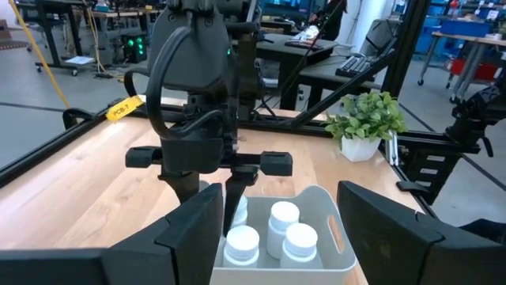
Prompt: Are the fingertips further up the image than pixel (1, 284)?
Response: yes

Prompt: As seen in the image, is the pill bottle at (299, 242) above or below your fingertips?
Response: below

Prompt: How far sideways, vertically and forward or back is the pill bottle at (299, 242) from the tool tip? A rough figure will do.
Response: right by 2 in / down by 6 in / forward by 5 in

